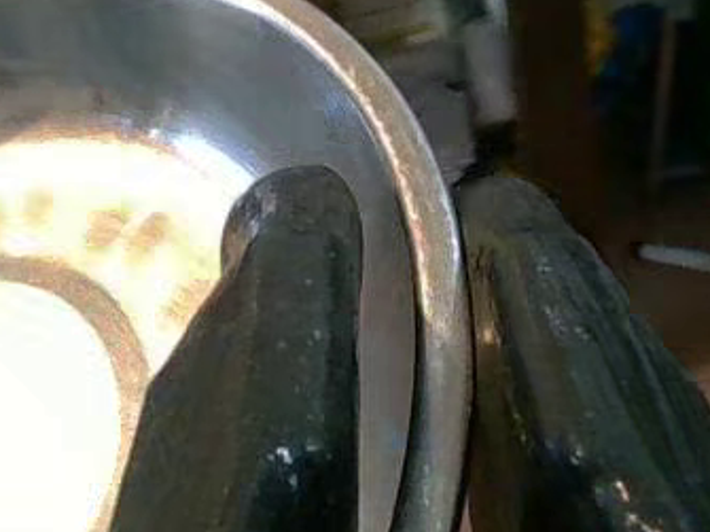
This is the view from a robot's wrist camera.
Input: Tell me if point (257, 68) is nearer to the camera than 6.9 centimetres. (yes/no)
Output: no
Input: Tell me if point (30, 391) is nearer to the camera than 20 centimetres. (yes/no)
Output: yes
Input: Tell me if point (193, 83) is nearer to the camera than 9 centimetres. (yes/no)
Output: no
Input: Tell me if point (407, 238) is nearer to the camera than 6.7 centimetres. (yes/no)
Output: no
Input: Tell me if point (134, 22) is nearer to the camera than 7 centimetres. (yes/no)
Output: no
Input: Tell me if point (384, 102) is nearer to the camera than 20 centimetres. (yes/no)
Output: yes
